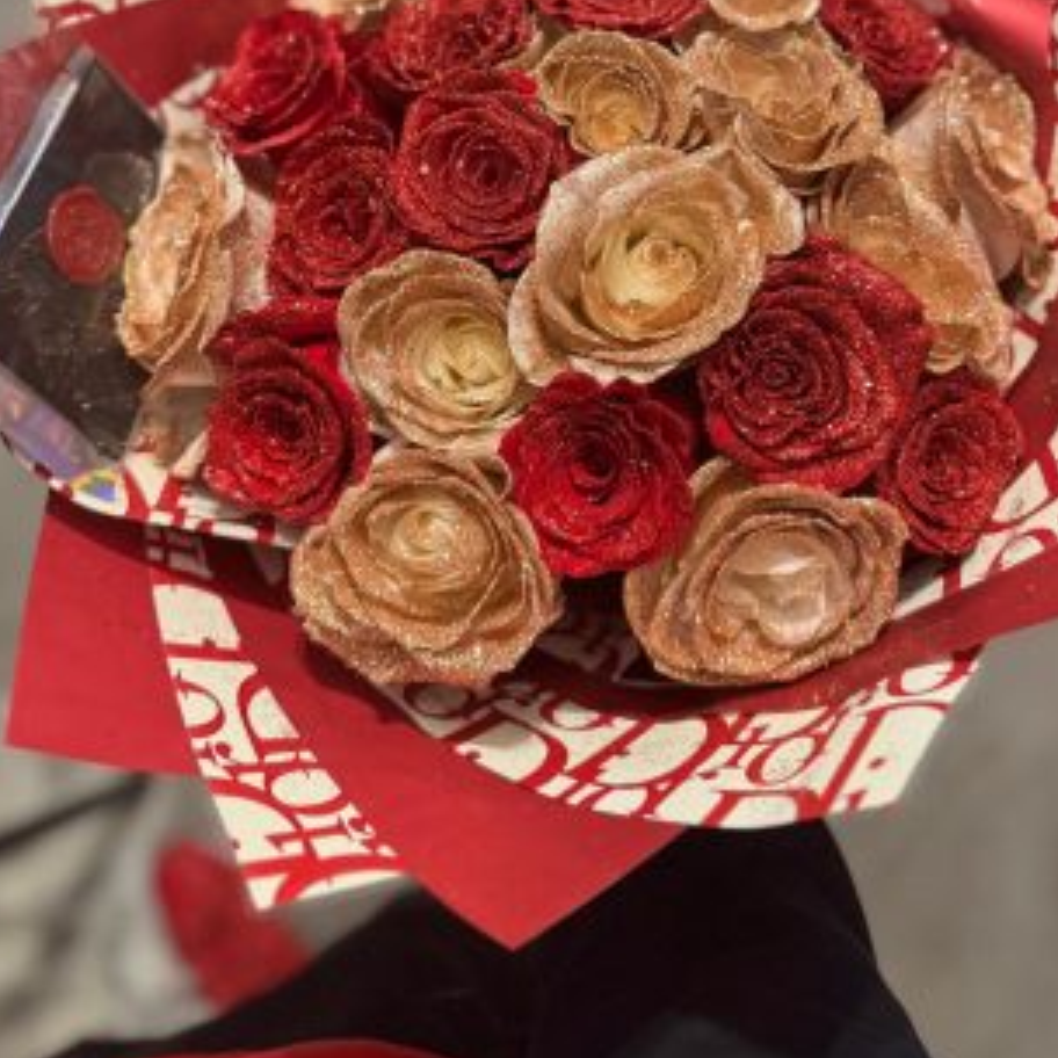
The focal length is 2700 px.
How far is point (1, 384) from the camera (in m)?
0.74
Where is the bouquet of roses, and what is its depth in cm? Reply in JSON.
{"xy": [593, 280], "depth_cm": 71.2}
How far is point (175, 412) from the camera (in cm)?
76.7
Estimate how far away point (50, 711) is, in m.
0.74
